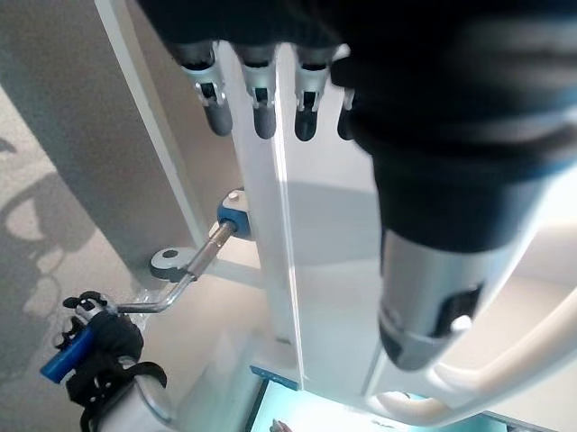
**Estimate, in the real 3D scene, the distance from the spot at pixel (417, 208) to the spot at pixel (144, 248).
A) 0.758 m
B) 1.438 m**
A

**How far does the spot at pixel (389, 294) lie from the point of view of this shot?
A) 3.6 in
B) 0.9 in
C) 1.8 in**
A

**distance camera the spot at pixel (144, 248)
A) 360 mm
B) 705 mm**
B

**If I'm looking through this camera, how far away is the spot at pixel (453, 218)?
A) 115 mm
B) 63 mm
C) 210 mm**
B

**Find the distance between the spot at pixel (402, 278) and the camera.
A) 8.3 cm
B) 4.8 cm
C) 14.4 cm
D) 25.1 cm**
A

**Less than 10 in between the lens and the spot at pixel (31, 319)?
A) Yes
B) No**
B

